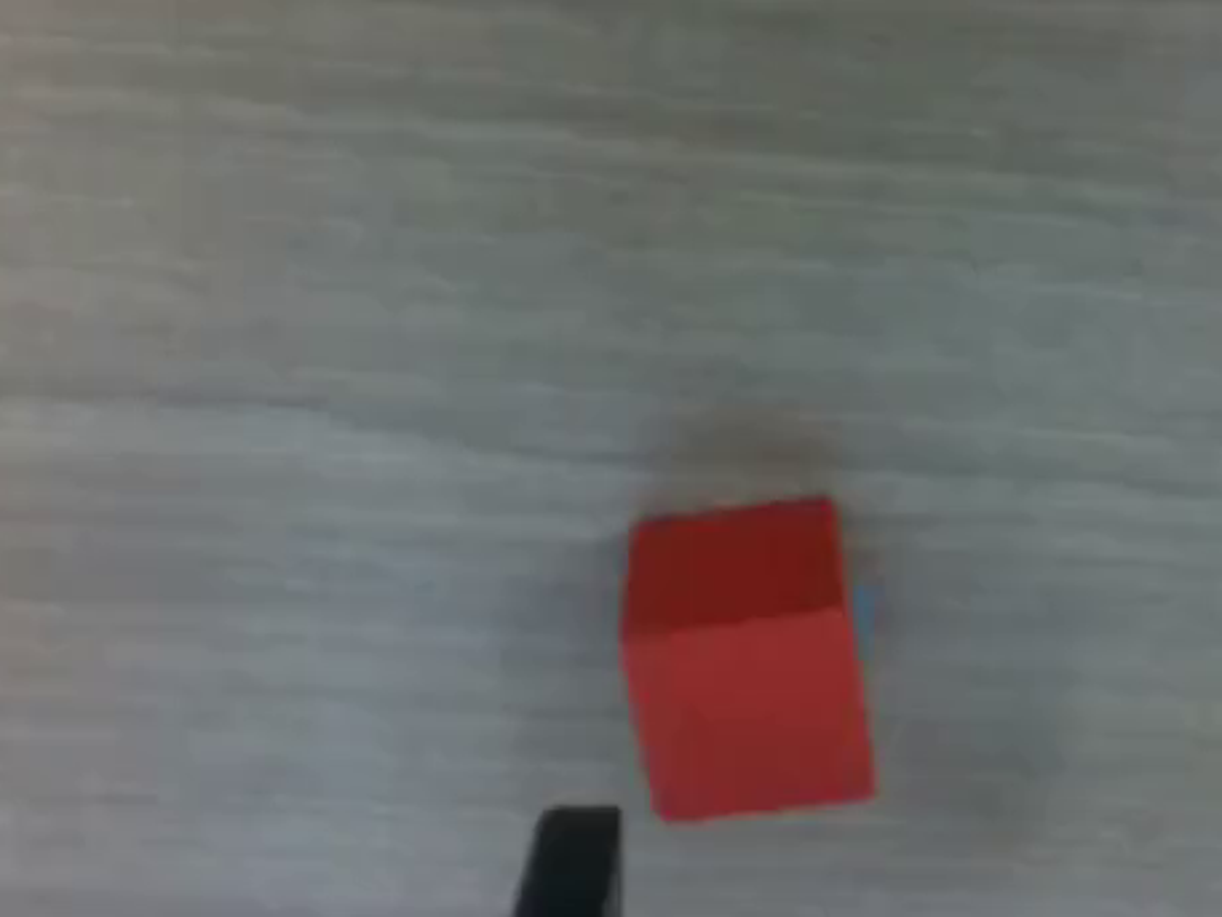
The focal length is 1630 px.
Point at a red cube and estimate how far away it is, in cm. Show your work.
Position in the image: (736, 624)
Edge pixels: (719, 512), (763, 811)
Size in the image = sqrt((763 - 719)**2 + (811 - 512)**2) = 302 px
Physical size ~ 3.4 cm
Depth = focal length * physical size / size in the image = 1630 * 3.4 / 302 = 18.4 cm
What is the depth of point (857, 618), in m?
0.206
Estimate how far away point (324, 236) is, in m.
0.188
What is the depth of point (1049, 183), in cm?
18.5
